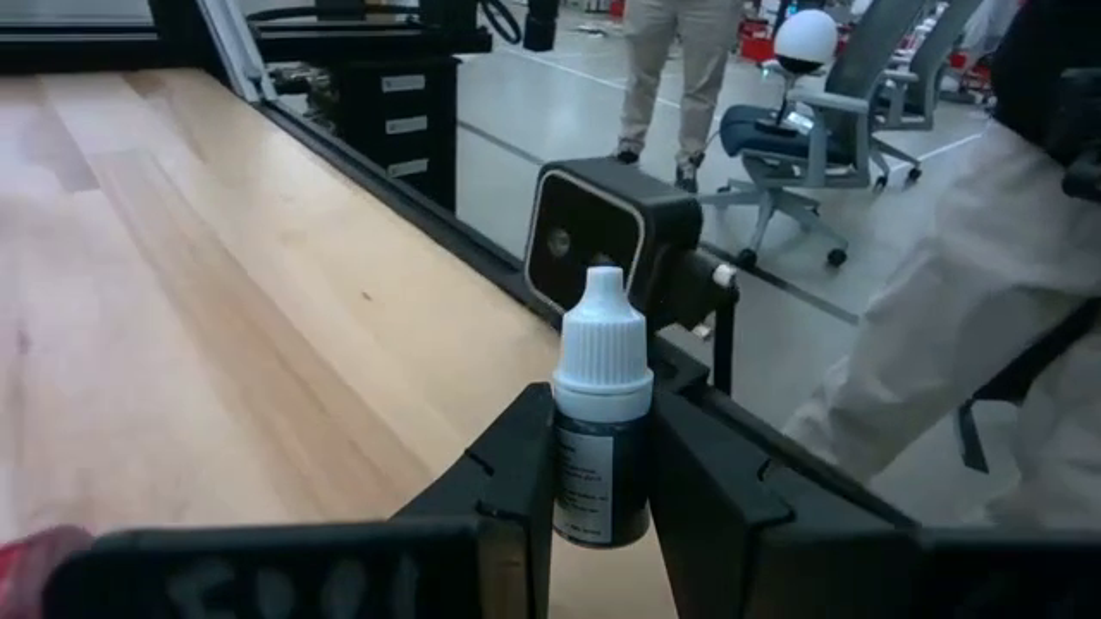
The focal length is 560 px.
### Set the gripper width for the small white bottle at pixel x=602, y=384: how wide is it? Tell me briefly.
About 0.015 meters, judging by the image.

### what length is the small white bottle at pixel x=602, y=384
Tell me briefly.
Around 0.048 meters, longest side.

